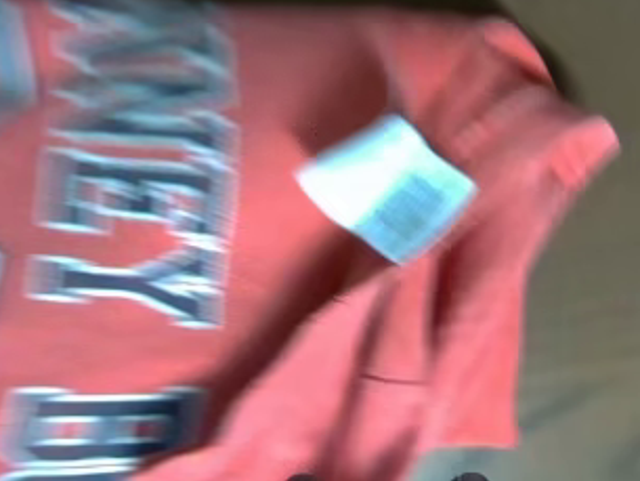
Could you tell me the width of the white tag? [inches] 1.5in.
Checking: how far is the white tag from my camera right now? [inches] 7.5in.
